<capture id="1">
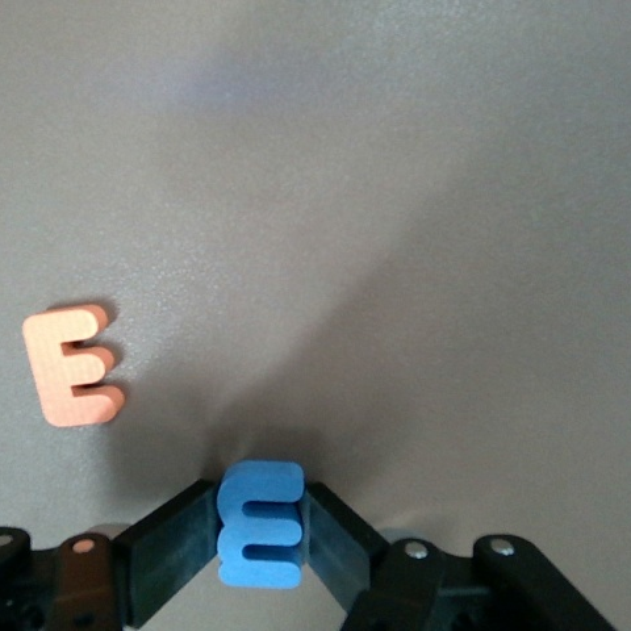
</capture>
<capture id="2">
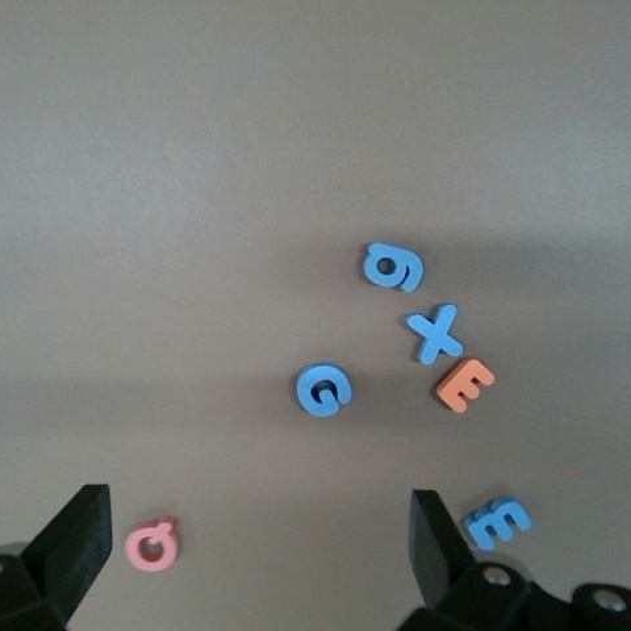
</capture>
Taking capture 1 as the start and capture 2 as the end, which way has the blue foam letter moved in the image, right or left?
right
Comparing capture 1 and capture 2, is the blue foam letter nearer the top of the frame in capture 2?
yes
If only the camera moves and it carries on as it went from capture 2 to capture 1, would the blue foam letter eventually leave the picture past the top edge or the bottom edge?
the bottom edge
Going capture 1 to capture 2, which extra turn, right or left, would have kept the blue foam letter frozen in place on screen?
right
